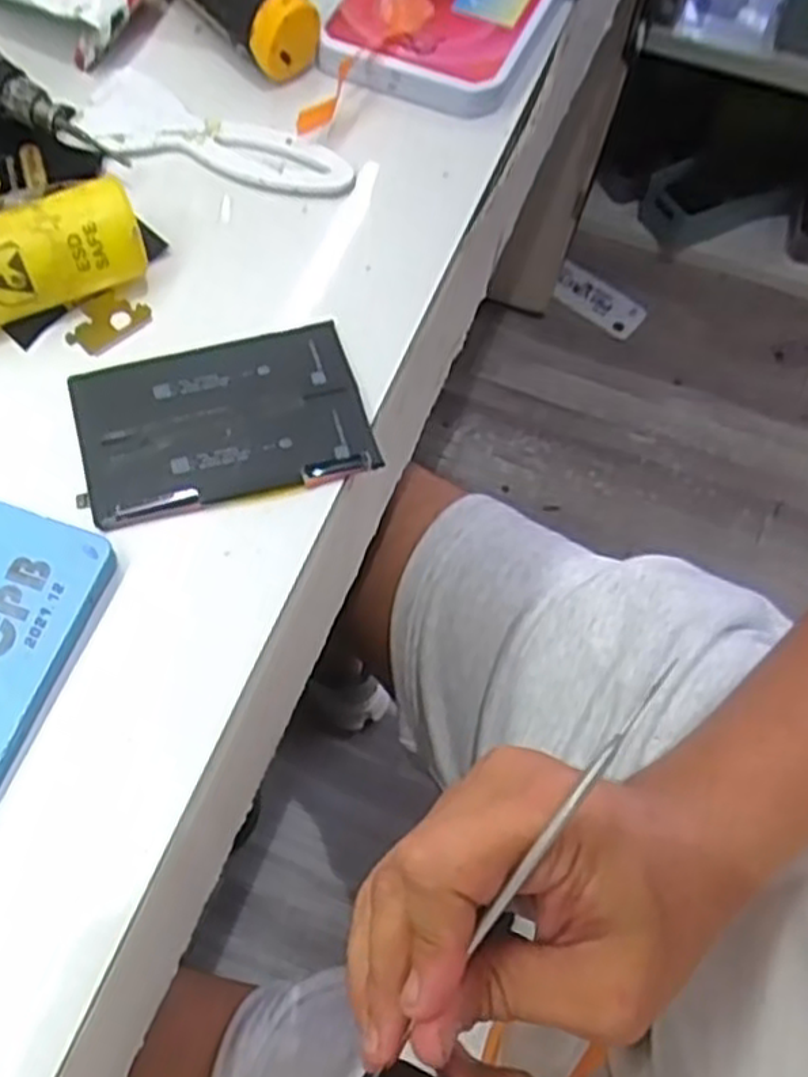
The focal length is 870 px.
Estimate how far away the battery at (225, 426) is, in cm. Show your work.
Endpoints: (81, 456), (360, 394)
Physical size: about 10.6 cm
Apparent size = sqrt((360 - 81)^2 + (456 - 394)^2) = 286 px
Distance = focal length * physical size / apparent size = 870 * 10.6 / 286 = 32.2 cm
